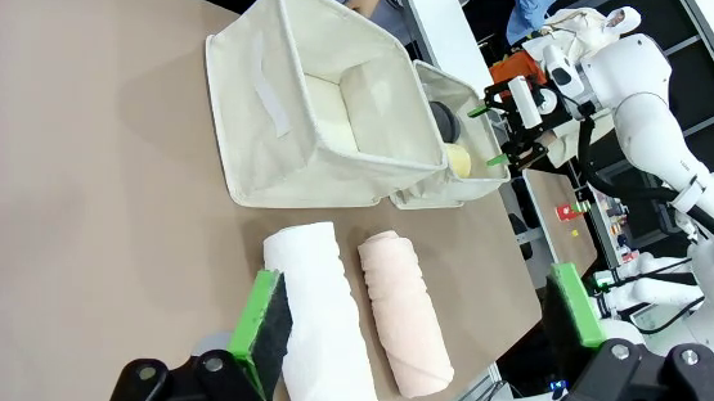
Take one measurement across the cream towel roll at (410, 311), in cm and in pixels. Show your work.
Physical span ≈ 7.4 cm
Endpoints: (376, 322), (432, 305)
Span in pixels = √((432 - 376)² + (322 - 305)²) = 59 px
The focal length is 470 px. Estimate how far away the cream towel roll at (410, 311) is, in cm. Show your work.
Depth = focal length × physical span / span in pixels = 470 × 7.4 / 59 = 58.9 cm
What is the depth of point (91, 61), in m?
0.368
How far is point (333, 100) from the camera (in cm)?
70.4
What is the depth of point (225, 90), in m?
0.491
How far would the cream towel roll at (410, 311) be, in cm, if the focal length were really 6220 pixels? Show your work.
Depth = focal length × physical span / span in pixels = 6220 × 7.4 / 59 = 780.1 cm
